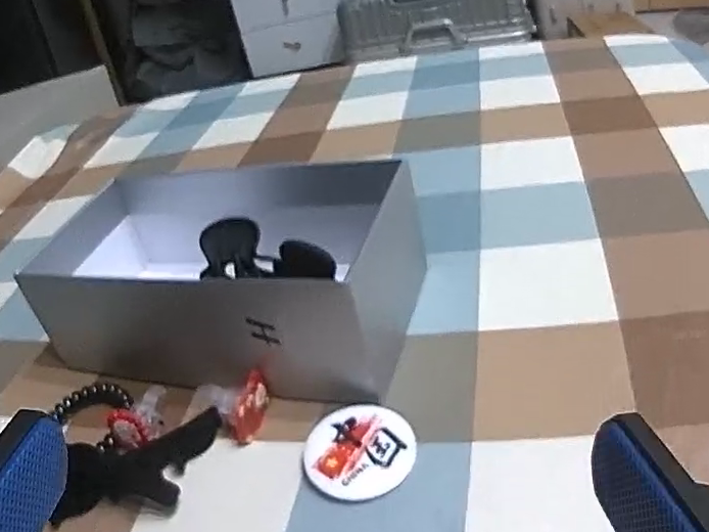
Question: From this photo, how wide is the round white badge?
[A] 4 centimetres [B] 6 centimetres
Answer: [A] 4 centimetres

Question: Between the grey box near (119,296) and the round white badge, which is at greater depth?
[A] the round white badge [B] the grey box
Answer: [B] the grey box

